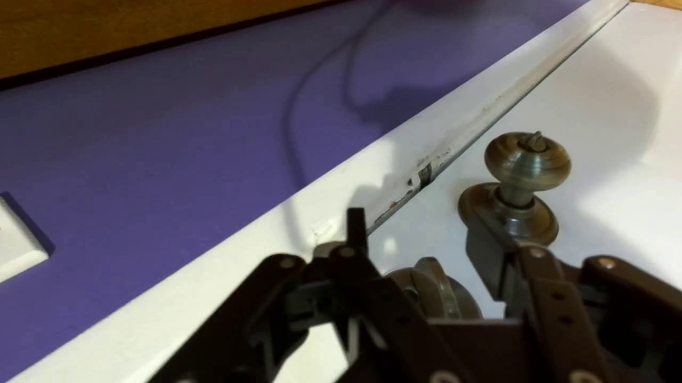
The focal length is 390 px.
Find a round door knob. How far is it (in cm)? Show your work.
Position in the image: (525, 165)
Edges: (495, 178), (560, 144)
Size in pixels = √((560 - 495)² + (178 - 144)²) = 73 px
Physical size ≈ 4.4 cm
Depth = focal length × physical size / size in pixels = 390 × 4.4 / 73 = 23.5 cm
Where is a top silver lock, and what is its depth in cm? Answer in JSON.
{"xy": [437, 293], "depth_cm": 19.6}
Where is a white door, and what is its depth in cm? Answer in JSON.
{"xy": [623, 213], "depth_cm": 29.2}
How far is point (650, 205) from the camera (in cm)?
30.1
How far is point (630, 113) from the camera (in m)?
0.416
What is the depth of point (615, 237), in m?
0.271
